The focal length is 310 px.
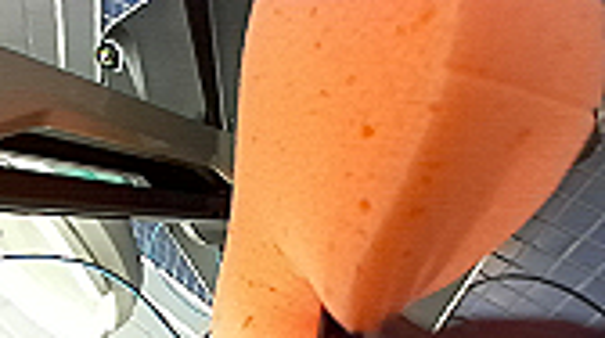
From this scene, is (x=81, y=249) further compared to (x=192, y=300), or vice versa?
(x=192, y=300)

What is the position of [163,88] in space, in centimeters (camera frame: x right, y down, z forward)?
(-20.7, -13.4, 49.9)

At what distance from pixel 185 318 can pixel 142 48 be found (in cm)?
94.3

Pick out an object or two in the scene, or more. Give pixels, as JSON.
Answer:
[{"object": "sponge", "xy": [397, 152]}]

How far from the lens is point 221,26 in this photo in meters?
0.464

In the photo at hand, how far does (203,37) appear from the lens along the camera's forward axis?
0.458m

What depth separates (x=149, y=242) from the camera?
46.41 inches

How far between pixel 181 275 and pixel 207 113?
34.89 inches

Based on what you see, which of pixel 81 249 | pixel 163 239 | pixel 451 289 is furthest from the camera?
pixel 163 239

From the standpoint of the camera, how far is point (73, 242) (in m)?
0.503

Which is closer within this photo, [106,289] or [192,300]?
[106,289]

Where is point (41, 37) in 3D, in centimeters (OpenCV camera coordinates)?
(-67.6, -36.0, 83.4)

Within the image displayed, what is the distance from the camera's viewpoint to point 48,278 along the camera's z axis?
65.8 centimetres

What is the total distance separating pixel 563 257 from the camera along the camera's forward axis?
1.953 feet

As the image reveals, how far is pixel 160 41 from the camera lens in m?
0.478

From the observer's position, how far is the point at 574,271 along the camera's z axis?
0.595 metres

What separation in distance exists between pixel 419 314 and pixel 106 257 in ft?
1.623

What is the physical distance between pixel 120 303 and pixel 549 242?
2.663ft
